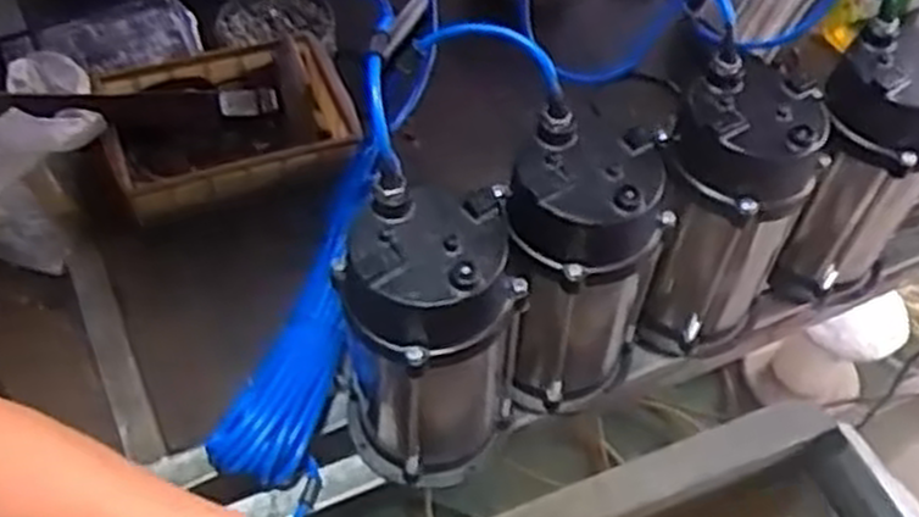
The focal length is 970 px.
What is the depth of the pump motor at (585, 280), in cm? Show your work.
Endpoints: (589, 116), (567, 411)
Physical span ≈ 24.7 cm
Span in pixels = sqrt((589 - 567)^2 + (411 - 116)^2) = 296 px
Distance from the camera = focal length * physical span / span in pixels = 970 * 24.7 / 296 = 80.9 cm
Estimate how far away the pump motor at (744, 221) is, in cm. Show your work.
Endpoints: (774, 67), (677, 356)
Physical span ≈ 26.9 cm
Span in pixels = sqrt((774 - 677)^2 + (356 - 67)^2) = 305 px
Distance from the camera = focal length * physical span / span in pixels = 970 * 26.9 / 305 = 85.6 cm
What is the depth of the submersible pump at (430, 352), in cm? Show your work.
Endpoints: (439, 189), (418, 487)
Physical span ≈ 23.4 cm
Span in pixels = sqrt((439 - 418)^2 + (487 - 189)^2) = 299 px
Distance from the camera = focal length * physical span / span in pixels = 970 * 23.4 / 299 = 75.9 cm
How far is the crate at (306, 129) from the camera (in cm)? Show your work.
Endpoints: (105, 155), (345, 85)
Physical span ≈ 26.0 cm
Span in pixels = sqrt((345 - 105)^2 + (155 - 85)^2) = 250 px
Distance from the camera = focal length * physical span / span in pixels = 970 * 26.0 / 250 = 100.9 cm
